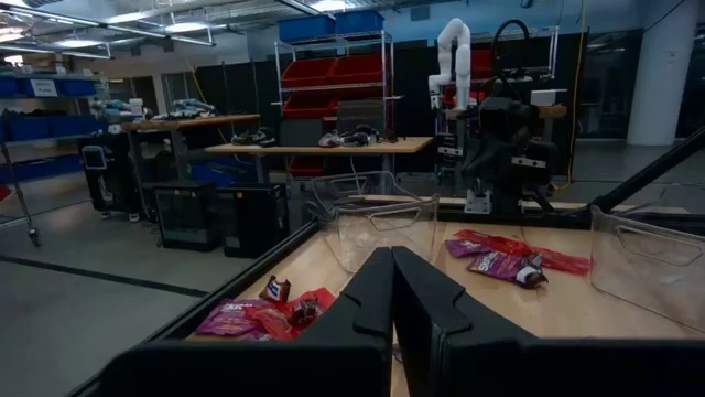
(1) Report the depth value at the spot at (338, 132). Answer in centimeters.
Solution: 309.7 cm
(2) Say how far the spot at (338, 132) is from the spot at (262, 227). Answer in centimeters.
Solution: 108.1 cm
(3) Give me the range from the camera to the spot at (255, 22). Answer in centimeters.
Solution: 486.0 cm
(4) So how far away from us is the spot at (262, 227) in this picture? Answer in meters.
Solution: 2.564 m
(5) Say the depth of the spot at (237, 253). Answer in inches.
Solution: 104.3 in
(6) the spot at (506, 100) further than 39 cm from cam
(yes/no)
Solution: yes
